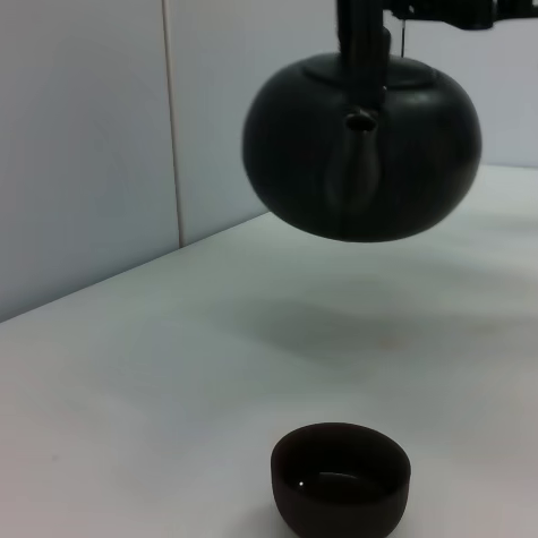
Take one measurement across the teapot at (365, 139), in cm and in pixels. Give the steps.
True size ≈ 9.9 cm
Opposite edges: (294, 226), (426, 66)
Size in the image = √((426 - 294)² + (226 - 66)²) = 207 px
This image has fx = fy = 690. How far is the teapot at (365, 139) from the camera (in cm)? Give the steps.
Distance = focal length × true size / size in the image = 690 × 9.9 / 207 = 33.0 cm
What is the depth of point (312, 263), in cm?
54.1
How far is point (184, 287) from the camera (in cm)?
51.0
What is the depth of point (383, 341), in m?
0.41
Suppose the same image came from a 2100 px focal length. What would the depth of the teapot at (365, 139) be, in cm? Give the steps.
Distance = focal length × true size / size in the image = 2100 × 9.9 / 207 = 100.4 cm
